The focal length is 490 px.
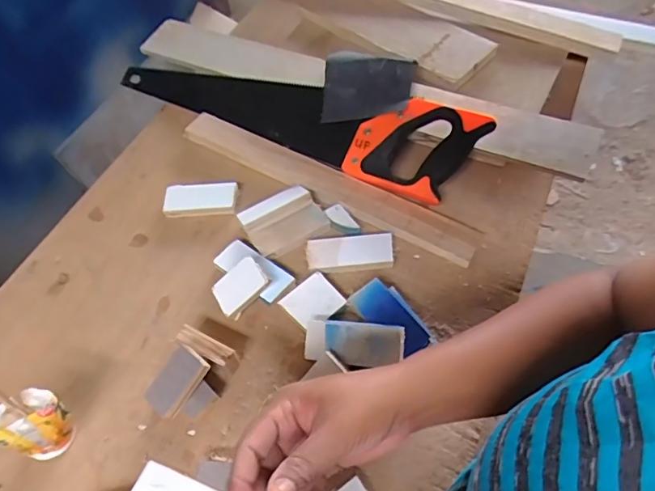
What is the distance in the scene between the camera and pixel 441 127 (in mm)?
575

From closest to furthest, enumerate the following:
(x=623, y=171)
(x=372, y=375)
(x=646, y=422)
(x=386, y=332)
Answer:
(x=646, y=422) < (x=372, y=375) < (x=386, y=332) < (x=623, y=171)

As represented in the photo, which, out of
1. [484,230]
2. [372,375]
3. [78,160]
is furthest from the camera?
[78,160]

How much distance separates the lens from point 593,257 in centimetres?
141.1

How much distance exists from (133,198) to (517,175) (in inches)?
18.54

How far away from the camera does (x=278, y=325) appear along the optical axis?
1.676ft

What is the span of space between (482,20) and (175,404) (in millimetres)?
635

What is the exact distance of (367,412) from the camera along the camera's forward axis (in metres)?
0.309

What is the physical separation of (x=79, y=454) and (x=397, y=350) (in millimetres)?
308

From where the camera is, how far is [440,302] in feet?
1.697

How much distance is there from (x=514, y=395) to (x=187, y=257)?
1.224 ft

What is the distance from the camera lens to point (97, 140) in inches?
40.12

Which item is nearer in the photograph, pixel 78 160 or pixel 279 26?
pixel 279 26

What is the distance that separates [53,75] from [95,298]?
1.970 feet

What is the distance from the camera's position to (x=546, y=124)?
56.4 cm

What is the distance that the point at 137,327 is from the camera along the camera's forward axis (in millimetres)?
521

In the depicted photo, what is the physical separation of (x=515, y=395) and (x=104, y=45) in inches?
39.93

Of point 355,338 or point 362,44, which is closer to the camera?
point 355,338

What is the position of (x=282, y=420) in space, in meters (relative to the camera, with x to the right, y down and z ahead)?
(-0.029, 0.113, 0.317)

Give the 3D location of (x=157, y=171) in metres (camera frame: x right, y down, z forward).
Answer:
(-0.218, -0.095, 0.630)

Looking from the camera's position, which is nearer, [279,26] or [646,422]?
[646,422]

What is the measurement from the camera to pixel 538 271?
1408 mm

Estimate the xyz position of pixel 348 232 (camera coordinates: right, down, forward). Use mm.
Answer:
(24, -15, 561)
